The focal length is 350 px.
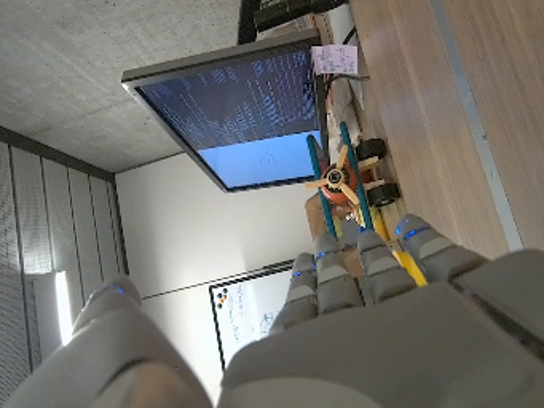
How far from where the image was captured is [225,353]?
200.5cm

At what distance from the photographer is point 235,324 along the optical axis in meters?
2.029

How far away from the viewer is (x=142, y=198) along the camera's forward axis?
2522 millimetres

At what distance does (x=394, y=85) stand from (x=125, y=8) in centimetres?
116.9

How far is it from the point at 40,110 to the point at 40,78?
260 millimetres

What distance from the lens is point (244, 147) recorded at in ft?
3.027

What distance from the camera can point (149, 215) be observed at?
8.155 feet

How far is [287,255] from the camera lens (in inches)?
89.04

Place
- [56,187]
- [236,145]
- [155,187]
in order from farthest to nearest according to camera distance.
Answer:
[155,187] → [56,187] → [236,145]

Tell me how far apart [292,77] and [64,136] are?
174.3 centimetres

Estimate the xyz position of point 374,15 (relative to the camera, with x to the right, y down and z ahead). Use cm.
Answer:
(13.0, -22.2, 47.1)

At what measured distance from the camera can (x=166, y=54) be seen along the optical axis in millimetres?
1539

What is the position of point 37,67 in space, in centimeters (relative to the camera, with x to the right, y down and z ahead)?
(-95.2, -50.6, 141.3)

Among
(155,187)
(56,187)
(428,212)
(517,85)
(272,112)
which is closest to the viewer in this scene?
(517,85)

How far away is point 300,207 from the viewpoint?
7.576 feet

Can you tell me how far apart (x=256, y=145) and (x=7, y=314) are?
1.395m

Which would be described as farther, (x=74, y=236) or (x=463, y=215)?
(x=74, y=236)

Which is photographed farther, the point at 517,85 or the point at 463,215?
the point at 463,215

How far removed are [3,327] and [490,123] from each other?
186.1cm

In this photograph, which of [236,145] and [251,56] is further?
[236,145]

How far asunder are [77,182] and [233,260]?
1.084m

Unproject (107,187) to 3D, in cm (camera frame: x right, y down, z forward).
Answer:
(-117.1, -10.7, 246.6)

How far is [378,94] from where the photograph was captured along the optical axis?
0.536 metres
